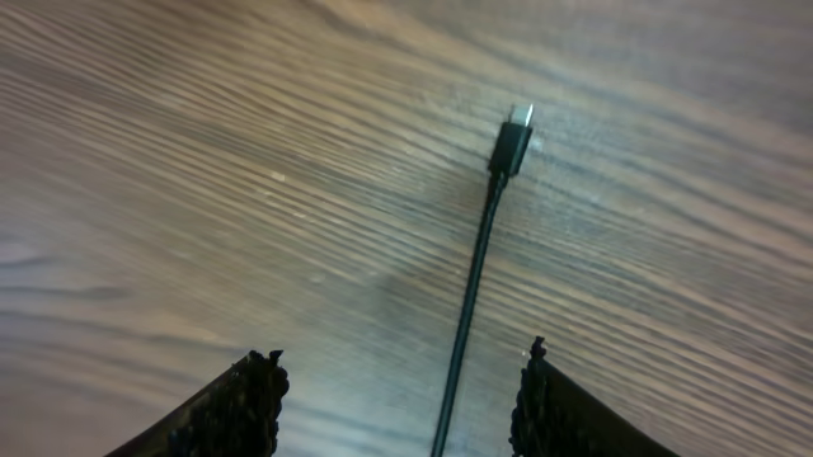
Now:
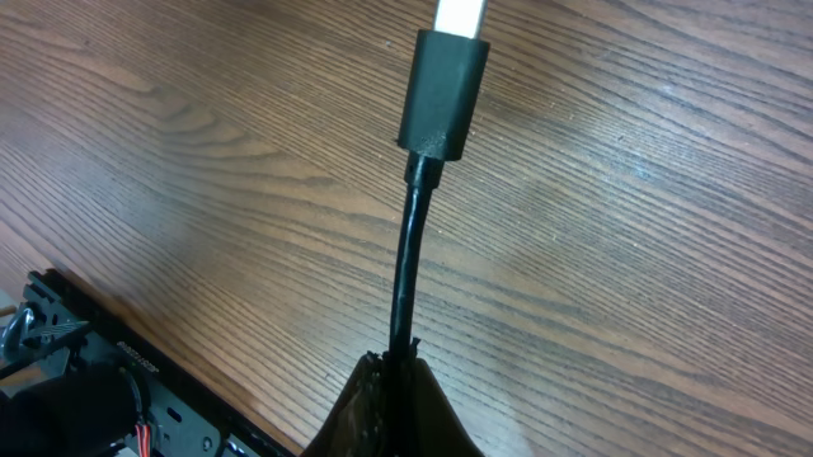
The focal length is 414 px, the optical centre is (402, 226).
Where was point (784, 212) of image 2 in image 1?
[698, 297]
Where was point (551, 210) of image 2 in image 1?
[413, 314]
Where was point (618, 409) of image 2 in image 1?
out of view
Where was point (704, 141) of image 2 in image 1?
[591, 211]
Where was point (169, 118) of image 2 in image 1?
out of view
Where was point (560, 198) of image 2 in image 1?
[423, 298]
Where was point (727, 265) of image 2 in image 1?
[640, 372]
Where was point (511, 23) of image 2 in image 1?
[332, 67]
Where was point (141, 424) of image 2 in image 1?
out of view
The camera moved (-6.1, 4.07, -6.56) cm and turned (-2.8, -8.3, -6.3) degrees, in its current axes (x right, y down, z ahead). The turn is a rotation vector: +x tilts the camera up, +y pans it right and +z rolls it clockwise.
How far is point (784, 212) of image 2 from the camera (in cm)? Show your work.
Match in image 1: (698, 297)
Lens distortion: small
With the camera's turn undone = (698, 297) rotated by (2.8, 8.3, 6.3) degrees = (786, 323)
Disparity in y = 323 − 212 = 111 px
Pixels from centre = 323 − 226 = 97 px
Depth = (focal length × move down − pixels from centre × move ahead) / disparity = (414 × 4.07 − 97 × (-6.56)) / 111 = (1684.98 − (-636.32)) / 111 = 2321.3 / 111 = 20.9 cm
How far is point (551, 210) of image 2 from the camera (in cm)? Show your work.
Match in image 1: (413, 314)
Lens distortion: small
With the camera's turn undone = (413, 314) rotated by (2.8, 8.3, 6.3) degrees = (464, 298)
Disparity in y = 298 − 210 = 88 px
Pixels from centre = 298 − 226 = 72 px
Depth = (focal length × move down − pixels from centre × move ahead) / disparity = (414 × 4.07 − 72 × (-6.56)) / 88 = (1684.98 − (-472.32)) / 88 = 2157.3 / 88 = 24.5 cm
